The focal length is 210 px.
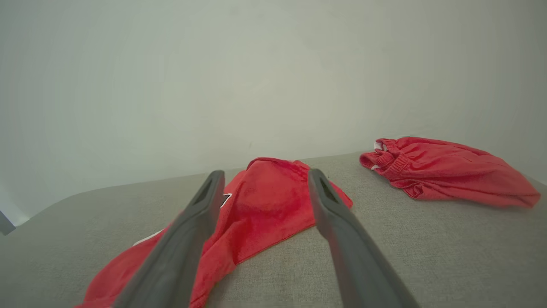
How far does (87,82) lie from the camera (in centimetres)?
60.2

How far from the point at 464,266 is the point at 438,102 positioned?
49.1cm

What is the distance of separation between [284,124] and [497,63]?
53.7 centimetres

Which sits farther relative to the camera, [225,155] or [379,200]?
[225,155]

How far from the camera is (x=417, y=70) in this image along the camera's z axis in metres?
0.503

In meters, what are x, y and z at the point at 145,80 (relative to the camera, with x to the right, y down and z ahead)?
(-0.371, -0.259, 0.584)

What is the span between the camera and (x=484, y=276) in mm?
181

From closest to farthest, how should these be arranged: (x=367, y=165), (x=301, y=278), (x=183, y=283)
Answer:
(x=183, y=283)
(x=301, y=278)
(x=367, y=165)

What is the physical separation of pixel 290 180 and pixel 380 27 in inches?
17.48

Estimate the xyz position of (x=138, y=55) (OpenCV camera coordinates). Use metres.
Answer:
(-0.378, -0.316, 0.558)

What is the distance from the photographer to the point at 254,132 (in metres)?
0.619

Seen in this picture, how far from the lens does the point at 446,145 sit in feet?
1.030

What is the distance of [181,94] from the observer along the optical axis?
59.2 cm

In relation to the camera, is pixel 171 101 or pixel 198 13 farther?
pixel 171 101

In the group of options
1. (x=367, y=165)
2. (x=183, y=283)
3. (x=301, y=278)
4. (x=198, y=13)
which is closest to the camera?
(x=183, y=283)

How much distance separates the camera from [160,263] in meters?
0.061

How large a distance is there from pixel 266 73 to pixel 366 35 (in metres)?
0.255

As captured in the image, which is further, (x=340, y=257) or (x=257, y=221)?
(x=257, y=221)

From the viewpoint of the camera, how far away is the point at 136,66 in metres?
0.570

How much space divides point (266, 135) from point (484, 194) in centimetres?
48.8

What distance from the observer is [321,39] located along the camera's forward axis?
501mm

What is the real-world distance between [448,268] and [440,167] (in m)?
0.132

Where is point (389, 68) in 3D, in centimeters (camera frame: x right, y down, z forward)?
(28.3, -25.3, 50.9)
